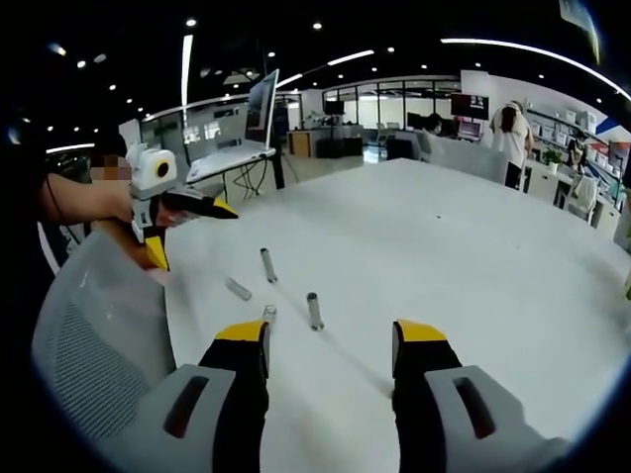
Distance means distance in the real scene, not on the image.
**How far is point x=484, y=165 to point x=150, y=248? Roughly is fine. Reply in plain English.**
It's about 123 cm.

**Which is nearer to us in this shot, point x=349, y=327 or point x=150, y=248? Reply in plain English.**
Point x=150, y=248 is nearer the lens.

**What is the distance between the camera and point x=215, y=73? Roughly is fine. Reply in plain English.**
Its depth is about 358 cm.

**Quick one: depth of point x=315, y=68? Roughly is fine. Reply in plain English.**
Approximately 428 cm.

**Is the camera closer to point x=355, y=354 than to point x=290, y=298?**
yes

